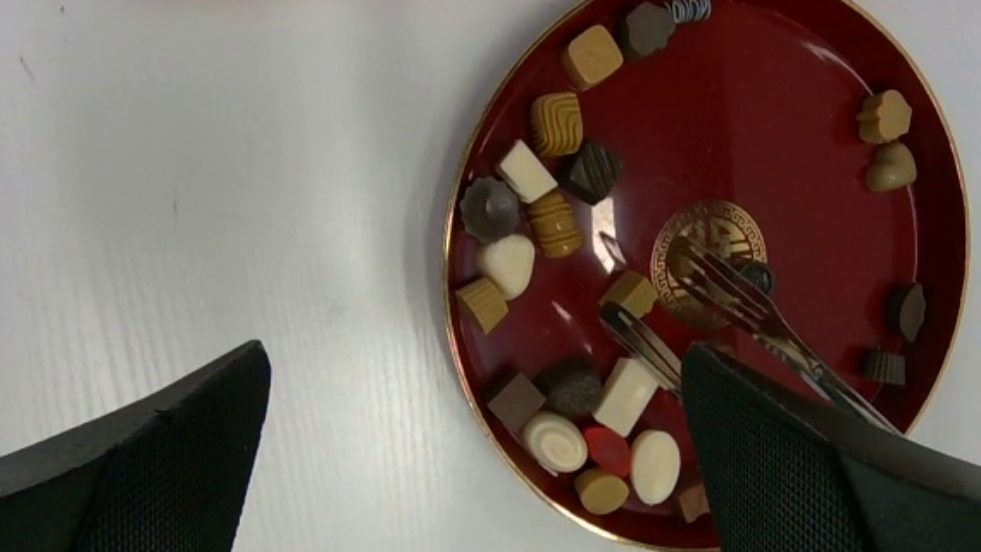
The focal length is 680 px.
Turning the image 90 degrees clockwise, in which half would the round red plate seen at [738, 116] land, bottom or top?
bottom
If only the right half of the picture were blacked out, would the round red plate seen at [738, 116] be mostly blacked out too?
yes
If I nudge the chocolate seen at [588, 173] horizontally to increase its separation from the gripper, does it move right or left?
right
